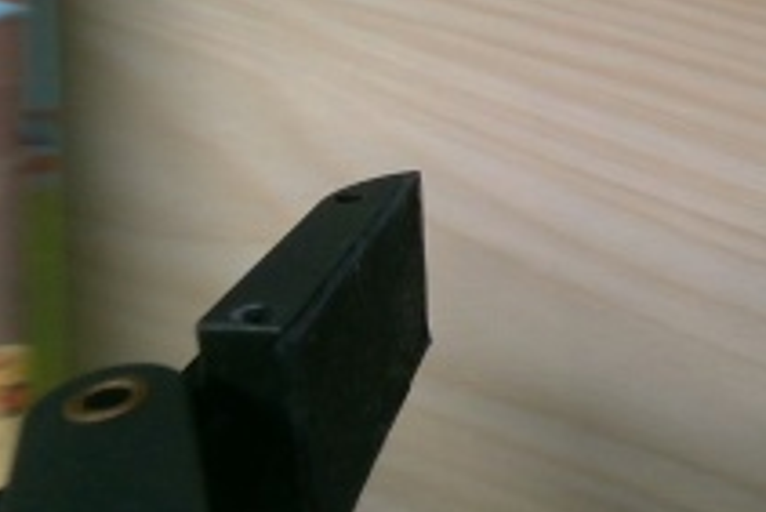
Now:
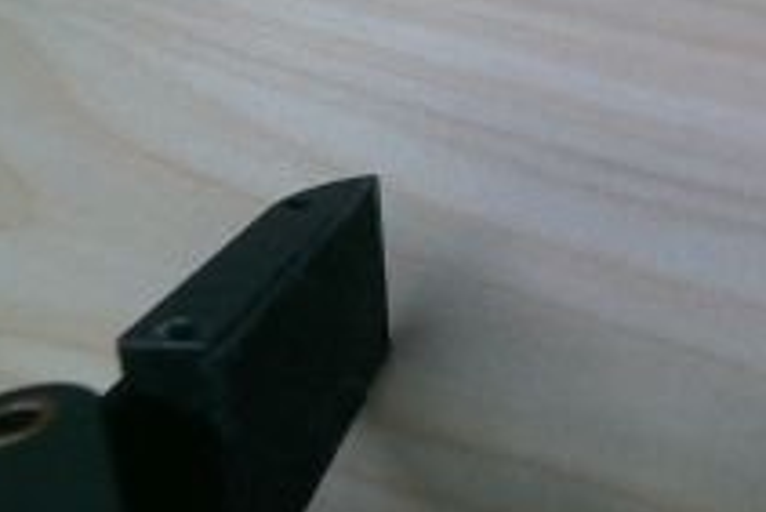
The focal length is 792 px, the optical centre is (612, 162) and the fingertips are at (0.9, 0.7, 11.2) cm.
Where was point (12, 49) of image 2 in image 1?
[269, 99]
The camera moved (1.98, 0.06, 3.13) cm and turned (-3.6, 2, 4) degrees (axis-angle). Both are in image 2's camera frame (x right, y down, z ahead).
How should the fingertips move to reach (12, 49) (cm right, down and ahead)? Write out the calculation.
Match in image 1: (269, 99)
Lens distortion: small
With the camera's turn undone = (269, 99) rotated by (3.6, -2, -4) degrees = (228, 73)
Parallax in x = 228 - 12 = 216 px
Pixels from centre = 228 - 612 = -384 px
Depth = (focal length * move right - pixels from centre * move ahead) / parallax = (792 * 1.98 - (-384) * 3.13) / 216 = (1568.16 - (-1201.92)) / 216 = 2770.08 / 216 = 12.8 cm
Right of the camera = (x - centre x) * depth / focal length = (12 - 612) * 12.8 / 792 = -9.7 cm
Down from the camera = (y - centre y) * depth / focal length = (49 - 162) * 12.8 / 792 = -1.8 cm
From the fingertips = (right, down, depth) - fingertips = (-9.7, -1.8, 12.8) - (0.9, 0.7, 11.2) = (-10.6, -2.5, 1.6) cm
Would the fingertips close on that exact spot? no
